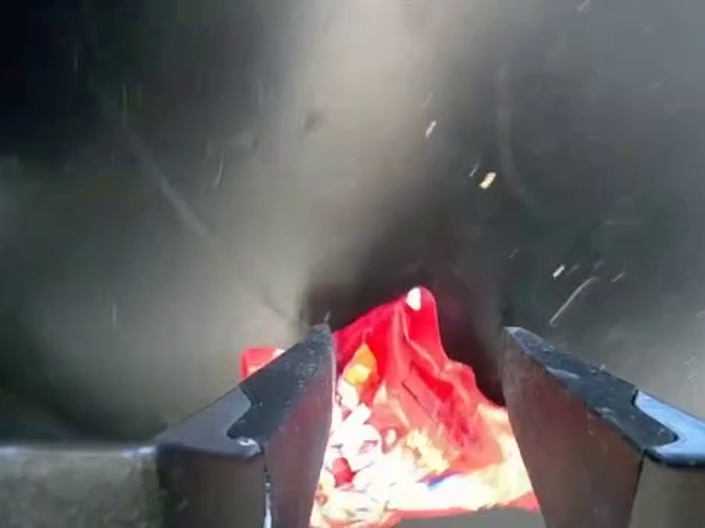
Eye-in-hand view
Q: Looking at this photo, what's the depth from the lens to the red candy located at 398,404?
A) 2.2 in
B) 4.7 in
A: B
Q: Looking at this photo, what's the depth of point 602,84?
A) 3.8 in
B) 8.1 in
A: A
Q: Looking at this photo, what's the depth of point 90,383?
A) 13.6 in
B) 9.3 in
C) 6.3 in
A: C
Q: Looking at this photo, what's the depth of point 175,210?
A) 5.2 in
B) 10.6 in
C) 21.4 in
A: A
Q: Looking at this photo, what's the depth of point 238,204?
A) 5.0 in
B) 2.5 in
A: A
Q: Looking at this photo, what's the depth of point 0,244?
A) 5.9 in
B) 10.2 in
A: A
